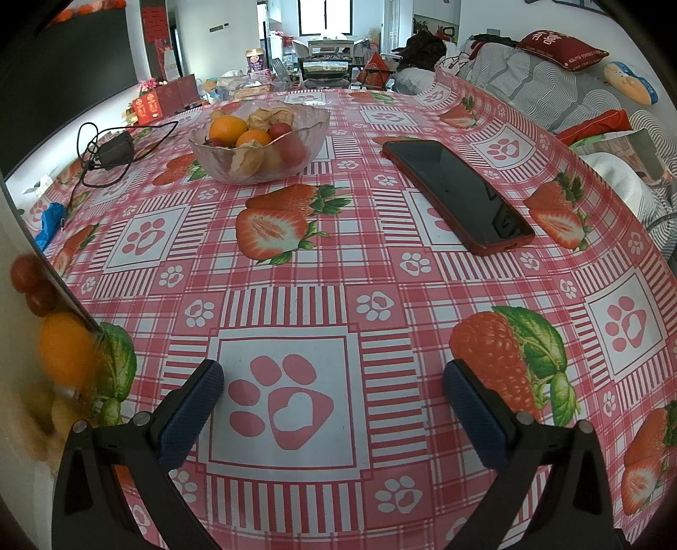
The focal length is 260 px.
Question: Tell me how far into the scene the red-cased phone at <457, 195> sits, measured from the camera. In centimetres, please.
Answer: 18.0 cm.

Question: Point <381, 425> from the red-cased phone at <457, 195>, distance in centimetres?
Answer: 17.4 cm.

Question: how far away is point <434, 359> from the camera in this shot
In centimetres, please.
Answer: 11.5 cm.

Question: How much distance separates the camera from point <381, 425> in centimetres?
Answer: 9.8 cm.

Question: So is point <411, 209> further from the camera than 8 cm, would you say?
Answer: Yes.

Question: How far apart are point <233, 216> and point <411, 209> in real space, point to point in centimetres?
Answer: 13.3 cm.

